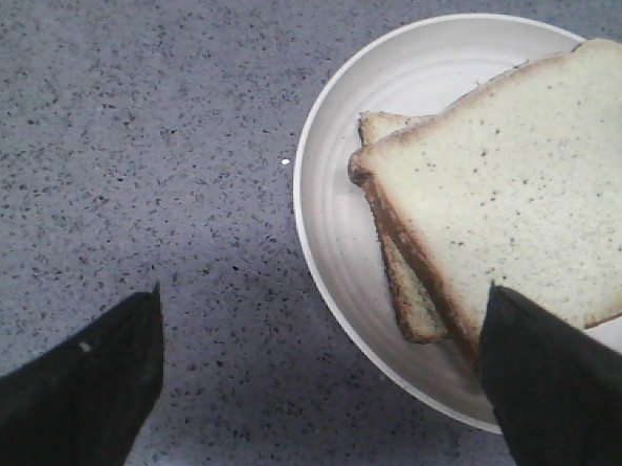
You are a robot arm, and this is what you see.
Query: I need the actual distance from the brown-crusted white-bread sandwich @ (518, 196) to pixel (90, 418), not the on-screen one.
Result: Approximately 171mm
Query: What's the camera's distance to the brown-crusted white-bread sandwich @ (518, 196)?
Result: Approximately 199mm
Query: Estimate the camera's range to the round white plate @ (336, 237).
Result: Approximately 234mm
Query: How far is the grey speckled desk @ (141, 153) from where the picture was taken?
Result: Approximately 247mm
